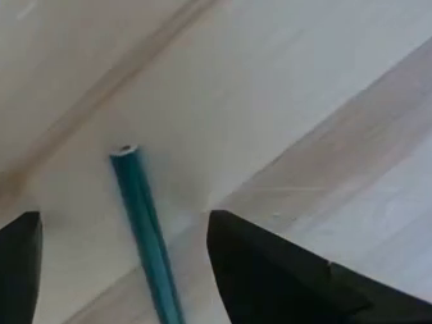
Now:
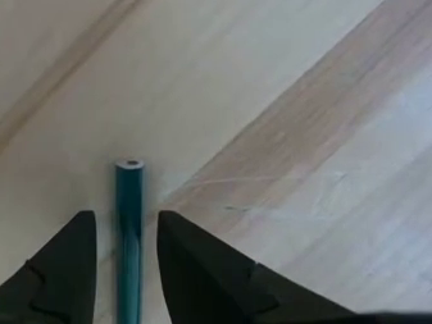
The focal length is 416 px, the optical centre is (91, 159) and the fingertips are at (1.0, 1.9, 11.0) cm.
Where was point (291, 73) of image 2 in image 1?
[350, 88]
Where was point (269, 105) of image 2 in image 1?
[327, 118]
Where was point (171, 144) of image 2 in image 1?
[223, 151]
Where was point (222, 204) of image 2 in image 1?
[271, 212]
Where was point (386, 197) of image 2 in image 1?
out of view
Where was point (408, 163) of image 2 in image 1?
out of view
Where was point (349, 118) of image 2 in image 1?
[408, 135]
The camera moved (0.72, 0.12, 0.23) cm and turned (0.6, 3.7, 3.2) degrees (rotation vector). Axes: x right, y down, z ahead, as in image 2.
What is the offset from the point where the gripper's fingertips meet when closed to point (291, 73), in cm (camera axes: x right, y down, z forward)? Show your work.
In image 1: (350, 88)
Lens distortion: small, but the shift is too small to rely on once the turn is undone
Estimated depth: about 11.4 cm
Right of the camera = (x - centre x) * depth / focal length = (291 - 91) * 11.4 / 416 = 5.5 cm
Down from the camera = (y - centre y) * depth / focal length = (73 - 159) * 11.4 / 416 = -2.4 cm
Offset = (right, down, depth) - fingertips = (5.5, -2.4, 11.4) - (1.0, 1.9, 11.0) = (4.5, -4.3, 0.4) cm
Between the fingers? no
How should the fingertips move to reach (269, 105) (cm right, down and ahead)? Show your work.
In image 1: (327, 118)
Lens distortion: small
Without the rotation = (327, 118) rotated by (-0.6, -3.7, -3.2) degrees = (290, 112)
Parallax in x = 290 - 269 = 21 px
Pixels from centre = 290 - 91 = 199 px
Depth = (focal length * move right - pixels from centre * move ahead) / parallax = (416 * 0.72 - 199 * 0.23) / 21 = (299.52 - 45.77) / 21 = 253.75 / 21 = 12.1 cm
Right of the camera = (x - centre x) * depth / focal length = (269 - 91) * 12.1 / 416 = 5.2 cm
Down from the camera = (y - centre y) * depth / focal length = (105 - 159) * 12.1 / 416 = -1.6 cm
Offset = (right, down, depth) - fingertips = (5.2, -1.6, 12.1) - (1.0, 1.9, 11.0) = (4.2, -3.5, 1.1) cm
Between the fingers? no
